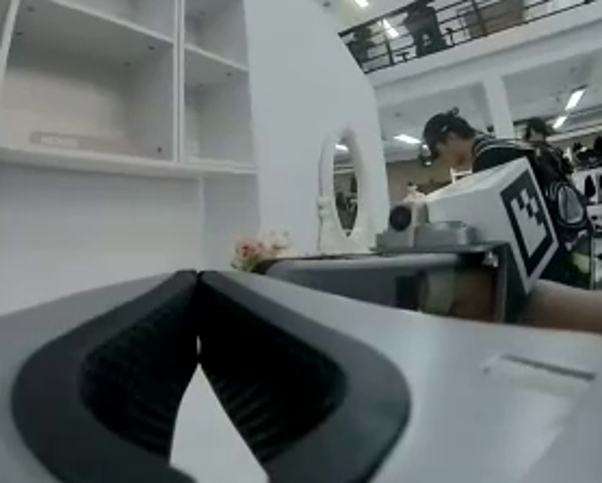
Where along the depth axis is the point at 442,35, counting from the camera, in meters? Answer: about 4.03m
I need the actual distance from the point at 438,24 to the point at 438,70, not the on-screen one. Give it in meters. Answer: about 0.82m
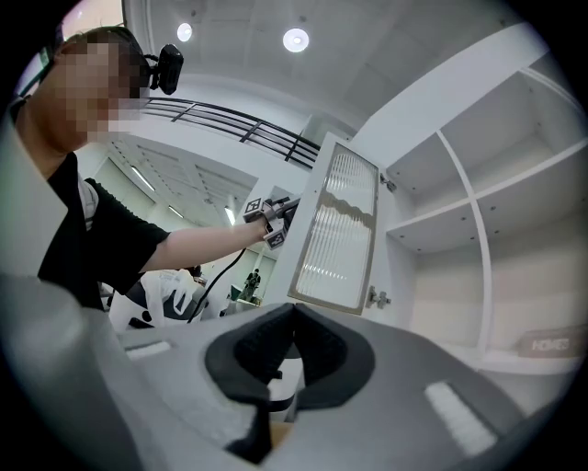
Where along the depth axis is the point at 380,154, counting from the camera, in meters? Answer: about 1.02m
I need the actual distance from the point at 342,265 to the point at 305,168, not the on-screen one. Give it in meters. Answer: about 2.31m
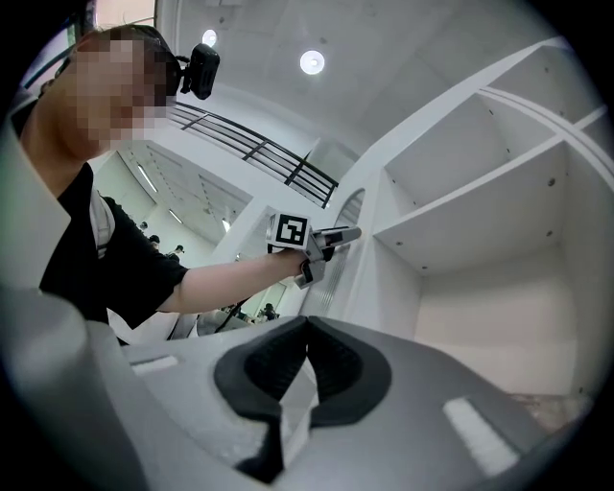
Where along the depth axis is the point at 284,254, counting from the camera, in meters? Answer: about 0.29m
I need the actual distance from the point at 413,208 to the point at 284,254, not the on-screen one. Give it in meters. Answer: about 0.50m
